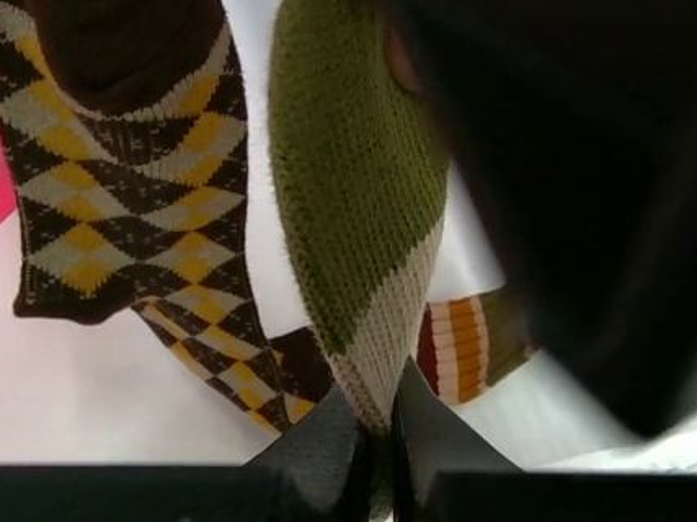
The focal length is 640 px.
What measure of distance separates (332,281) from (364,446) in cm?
2.4

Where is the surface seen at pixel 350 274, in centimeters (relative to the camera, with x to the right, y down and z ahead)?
(0.0, 0.2, 9.4)

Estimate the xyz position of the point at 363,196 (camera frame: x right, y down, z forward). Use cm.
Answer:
(0.2, -1.0, 9.7)

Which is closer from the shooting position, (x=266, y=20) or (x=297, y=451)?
(x=297, y=451)

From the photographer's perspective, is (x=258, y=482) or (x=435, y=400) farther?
(x=435, y=400)

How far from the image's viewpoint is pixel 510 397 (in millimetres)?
370

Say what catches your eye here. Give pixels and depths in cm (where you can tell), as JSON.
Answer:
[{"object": "olive-and-cream sock", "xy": [351, 170], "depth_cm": 9.6}, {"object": "brown argyle sock", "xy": [98, 170]}]

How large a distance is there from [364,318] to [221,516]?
6.3 centimetres

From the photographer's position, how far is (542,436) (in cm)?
35.8

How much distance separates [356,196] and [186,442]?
0.923ft

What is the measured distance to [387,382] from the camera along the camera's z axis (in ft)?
0.333

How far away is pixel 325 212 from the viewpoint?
9.2 centimetres

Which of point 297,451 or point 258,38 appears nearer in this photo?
point 297,451

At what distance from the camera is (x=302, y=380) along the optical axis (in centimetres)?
35.3

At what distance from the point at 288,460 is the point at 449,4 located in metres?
0.058

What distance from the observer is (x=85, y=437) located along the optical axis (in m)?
0.340

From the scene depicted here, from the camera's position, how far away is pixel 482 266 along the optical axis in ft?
1.390

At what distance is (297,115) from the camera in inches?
3.51
